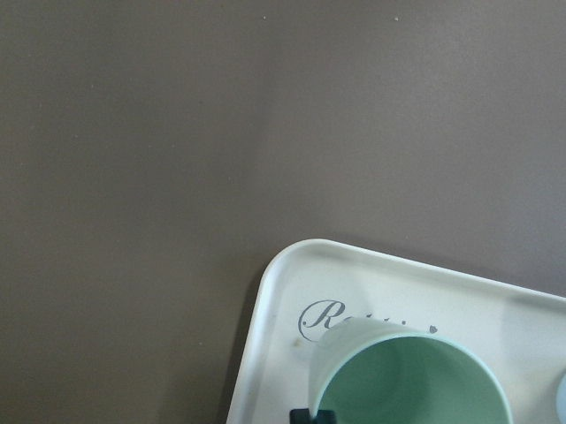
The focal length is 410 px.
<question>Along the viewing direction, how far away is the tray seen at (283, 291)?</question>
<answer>About 0.253m from the camera.</answer>
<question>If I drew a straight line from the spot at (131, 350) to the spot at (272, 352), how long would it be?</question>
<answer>Around 0.084m.</answer>
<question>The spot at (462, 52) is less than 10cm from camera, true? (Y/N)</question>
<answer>N</answer>
